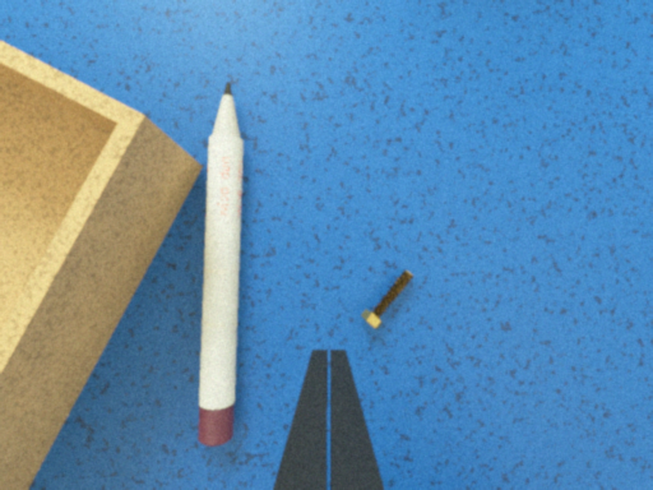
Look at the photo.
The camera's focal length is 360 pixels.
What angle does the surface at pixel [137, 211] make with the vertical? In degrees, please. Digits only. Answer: 0
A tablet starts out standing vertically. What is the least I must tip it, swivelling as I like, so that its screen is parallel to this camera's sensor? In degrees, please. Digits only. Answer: 86
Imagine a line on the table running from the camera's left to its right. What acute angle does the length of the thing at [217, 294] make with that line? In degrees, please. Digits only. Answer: 89
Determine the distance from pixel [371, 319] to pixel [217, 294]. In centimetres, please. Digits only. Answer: 6
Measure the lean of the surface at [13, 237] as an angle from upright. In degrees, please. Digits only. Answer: 90
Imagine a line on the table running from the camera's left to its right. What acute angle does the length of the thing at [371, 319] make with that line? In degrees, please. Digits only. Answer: 50
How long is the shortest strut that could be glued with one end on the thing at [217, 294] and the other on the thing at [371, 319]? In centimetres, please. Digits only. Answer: 5
